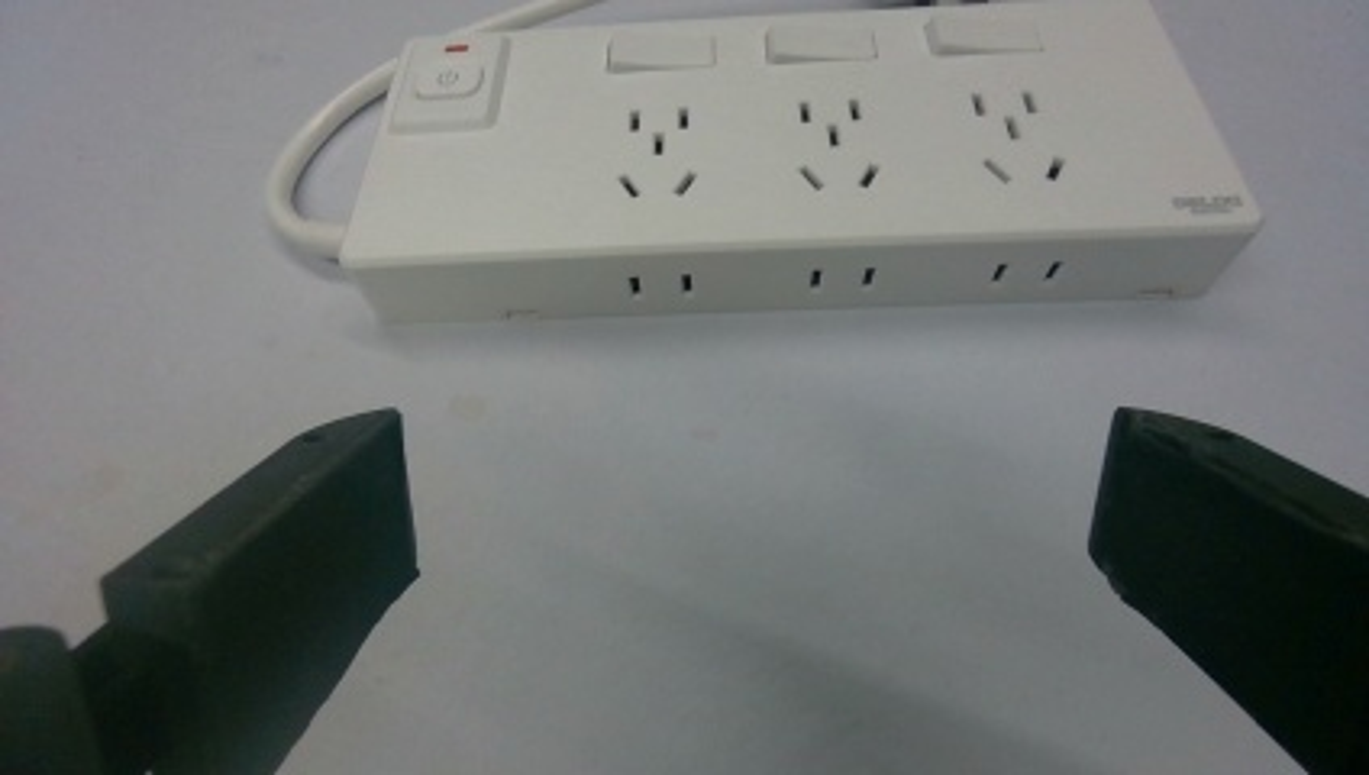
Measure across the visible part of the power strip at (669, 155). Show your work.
True size ~ 25.5 cm
Edges: (274, 169), (1220, 136)
Apparent size = sqrt((1220 - 274)**2 + (169 - 136)**2) = 947 px
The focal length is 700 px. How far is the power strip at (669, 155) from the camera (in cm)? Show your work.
Distance = focal length * true size / apparent size = 700 * 25.5 / 947 = 18.8 cm
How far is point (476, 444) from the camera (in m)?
0.17
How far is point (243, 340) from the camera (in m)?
0.19
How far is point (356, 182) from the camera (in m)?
0.21
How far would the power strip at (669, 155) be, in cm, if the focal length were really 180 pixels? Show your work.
Distance = focal length * true size / apparent size = 180 * 25.5 / 947 = 4.8 cm
